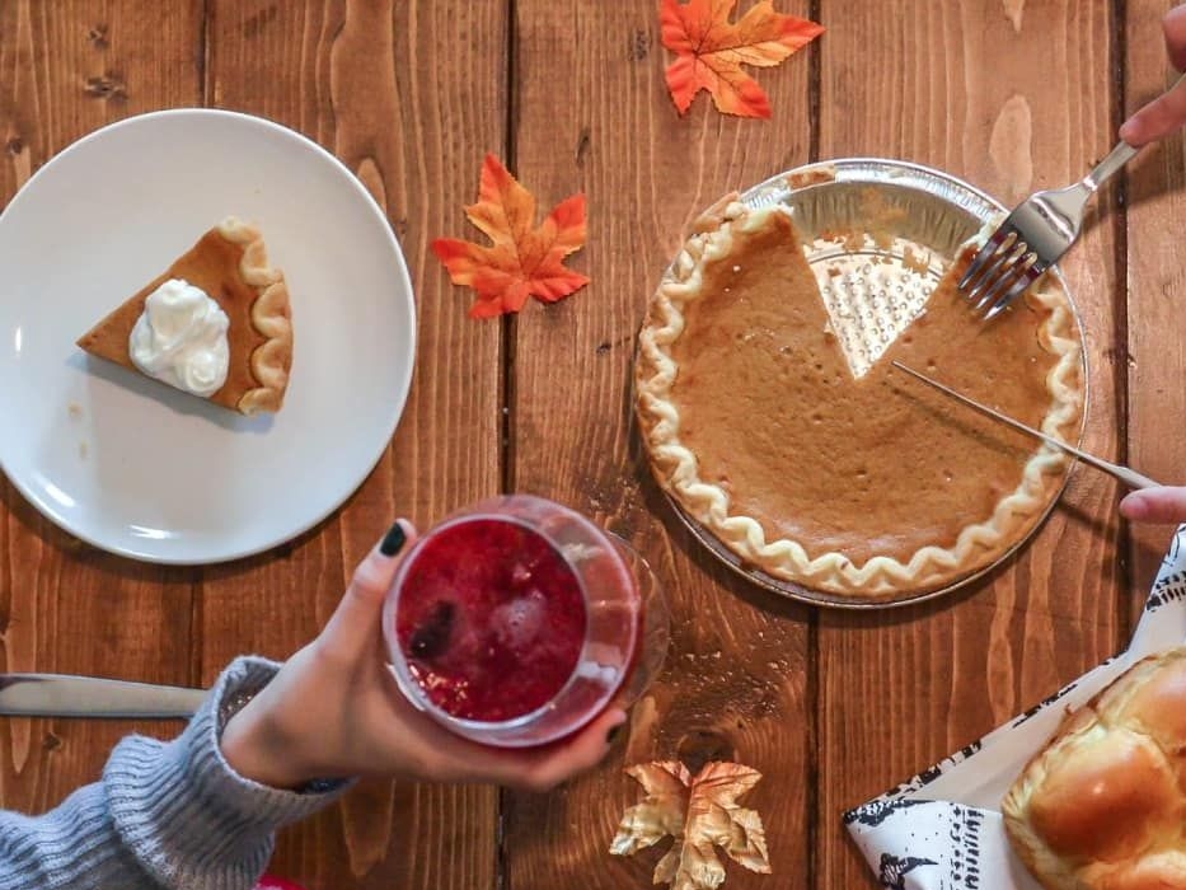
Looking through the camera, the red cranberry drink at [524, 622] is about 0.853 m away.
The silver knife at [1059, 443] appears at a camera distance of 0.988 m.
The range from the camera to the silver fork is 0.996 m.
The aluminum pie tin sits 1.025 m from the camera.
The range from the camera to the pumpkin pie at [845, 429] is 1.012 m.
